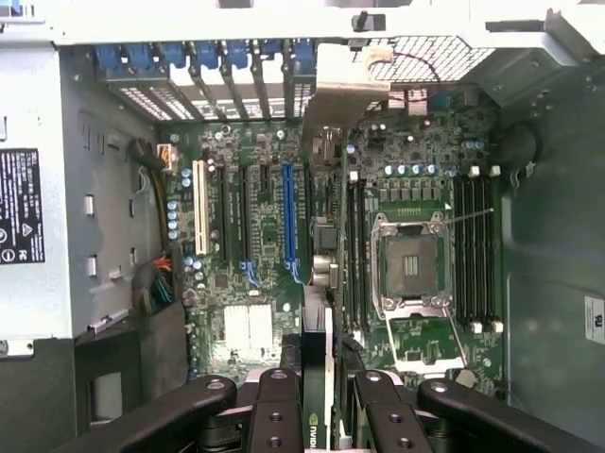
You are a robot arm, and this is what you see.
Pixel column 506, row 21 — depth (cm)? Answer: around 22.3 centimeters
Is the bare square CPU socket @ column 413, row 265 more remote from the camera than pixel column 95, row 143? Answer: yes
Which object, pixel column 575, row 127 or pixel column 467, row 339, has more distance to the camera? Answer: pixel column 467, row 339
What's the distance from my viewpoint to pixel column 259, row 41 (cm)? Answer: around 23.7 centimeters
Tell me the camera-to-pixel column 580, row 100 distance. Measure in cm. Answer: around 24.8 centimeters
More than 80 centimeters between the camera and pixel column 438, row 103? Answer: no
